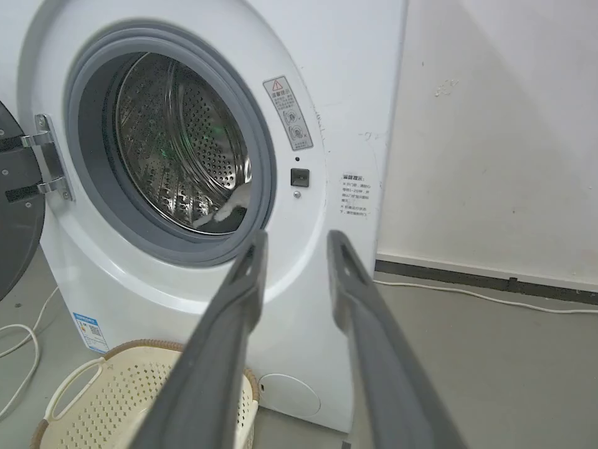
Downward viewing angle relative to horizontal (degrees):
28
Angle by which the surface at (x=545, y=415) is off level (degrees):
0
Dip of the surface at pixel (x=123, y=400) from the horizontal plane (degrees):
82
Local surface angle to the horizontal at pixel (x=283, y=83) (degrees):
89
